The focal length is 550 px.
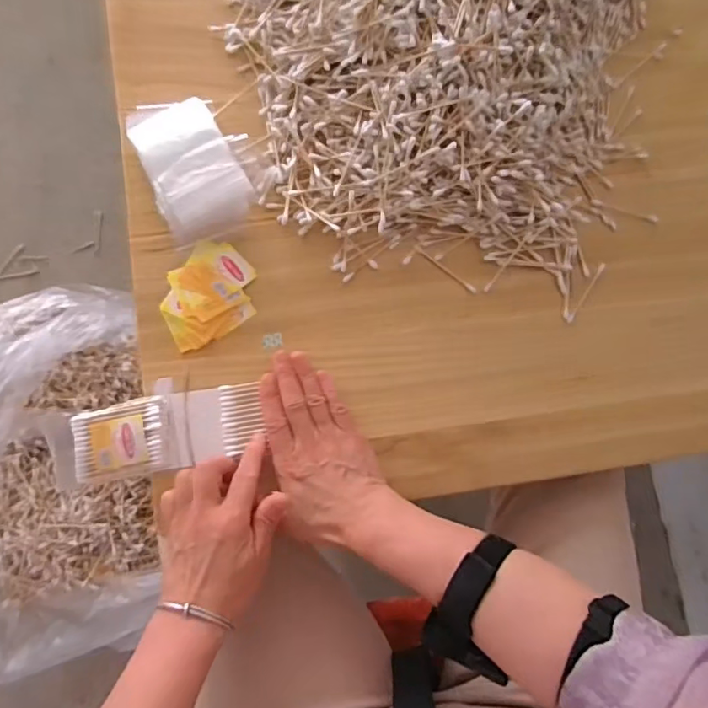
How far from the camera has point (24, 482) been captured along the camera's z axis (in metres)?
0.752

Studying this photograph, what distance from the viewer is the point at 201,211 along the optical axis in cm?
45.0

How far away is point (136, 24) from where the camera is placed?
1.595ft

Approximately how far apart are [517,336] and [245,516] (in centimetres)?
27.4

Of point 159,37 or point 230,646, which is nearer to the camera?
point 230,646

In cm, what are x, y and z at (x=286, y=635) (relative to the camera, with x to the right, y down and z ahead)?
(-5.4, 22.9, 44.6)

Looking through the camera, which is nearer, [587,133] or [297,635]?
[297,635]

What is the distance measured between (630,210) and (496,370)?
7.89 inches

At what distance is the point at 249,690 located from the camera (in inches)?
16.92

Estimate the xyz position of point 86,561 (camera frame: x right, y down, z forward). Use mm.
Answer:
(-361, 281, 741)

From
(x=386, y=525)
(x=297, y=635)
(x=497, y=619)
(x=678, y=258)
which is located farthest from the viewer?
(x=678, y=258)

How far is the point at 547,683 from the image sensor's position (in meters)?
0.321

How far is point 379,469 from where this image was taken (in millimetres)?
444

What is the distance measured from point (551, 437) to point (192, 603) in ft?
1.032

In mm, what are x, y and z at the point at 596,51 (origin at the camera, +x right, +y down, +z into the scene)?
(230, -287, 520)

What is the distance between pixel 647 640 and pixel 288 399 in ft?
0.940

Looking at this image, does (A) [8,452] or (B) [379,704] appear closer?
(B) [379,704]

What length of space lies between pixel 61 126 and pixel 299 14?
0.727m

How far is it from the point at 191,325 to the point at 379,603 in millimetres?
311

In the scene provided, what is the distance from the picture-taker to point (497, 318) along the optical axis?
0.485 meters

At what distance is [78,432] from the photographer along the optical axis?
0.428 meters

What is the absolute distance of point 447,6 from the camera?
46.3cm

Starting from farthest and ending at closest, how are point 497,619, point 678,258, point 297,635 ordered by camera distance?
point 678,258 → point 297,635 → point 497,619
